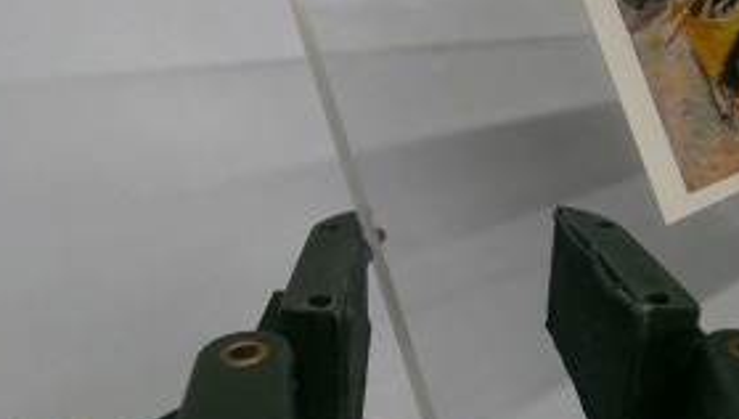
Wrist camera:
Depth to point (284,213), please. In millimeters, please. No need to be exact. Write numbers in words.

Two hundred two millimetres

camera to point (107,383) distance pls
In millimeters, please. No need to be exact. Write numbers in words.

One hundred fifty-one millimetres

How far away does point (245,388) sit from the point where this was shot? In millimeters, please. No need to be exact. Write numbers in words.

Sixty-six millimetres

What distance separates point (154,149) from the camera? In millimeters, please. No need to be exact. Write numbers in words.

Two hundred six millimetres

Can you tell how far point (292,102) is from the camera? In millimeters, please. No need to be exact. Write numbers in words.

Two hundred forty-one millimetres

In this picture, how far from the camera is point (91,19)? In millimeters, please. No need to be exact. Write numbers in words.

Two hundred forty-three millimetres

